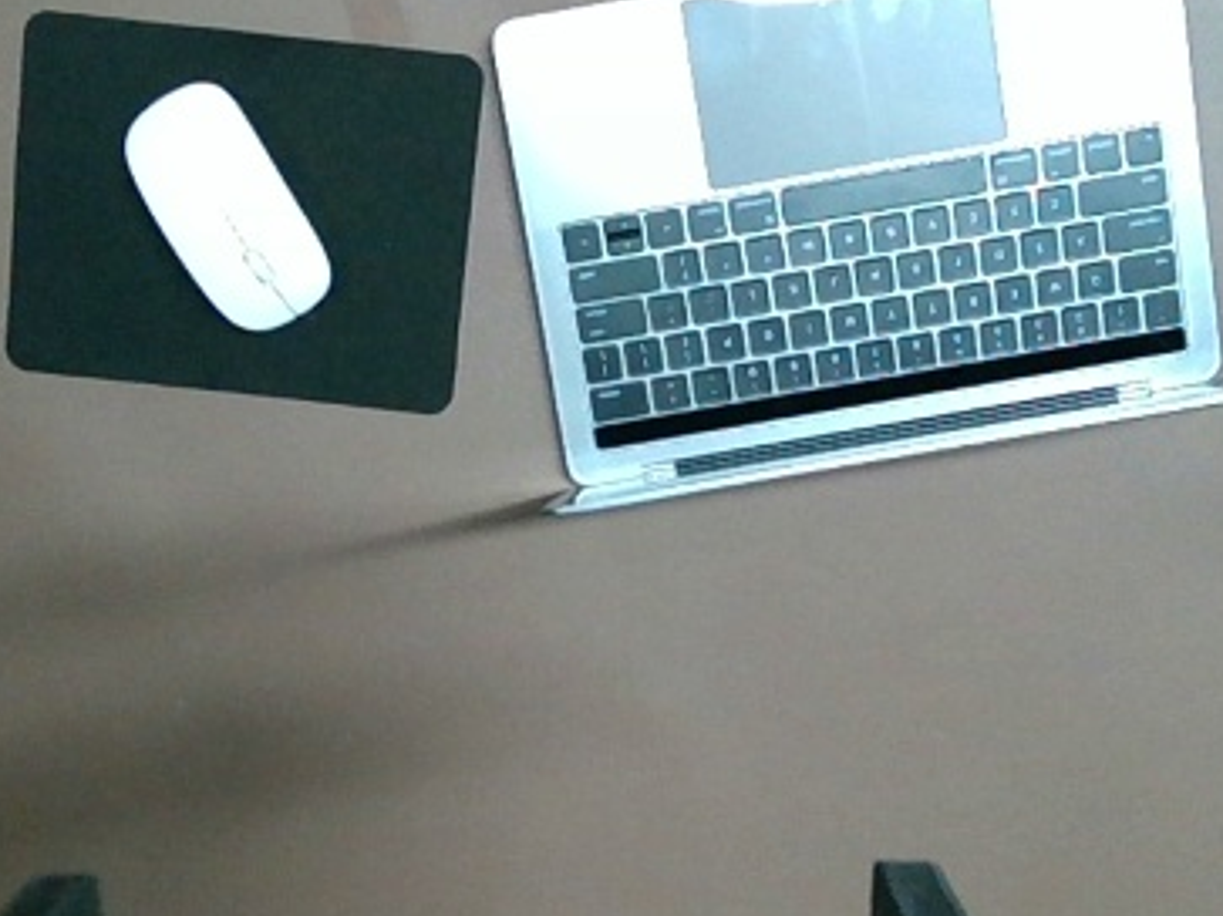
[INFO] the white mouse @ (217, 197) measured width: 2.3 inches
[INFO] direct distance the white mouse @ (217, 197)–the laptop @ (854, 213): 11.1 inches
[INFO] length of the white mouse @ (217, 197): 4.4 inches
[INFO] the laptop @ (854, 213) depth estimate: 23.1 inches
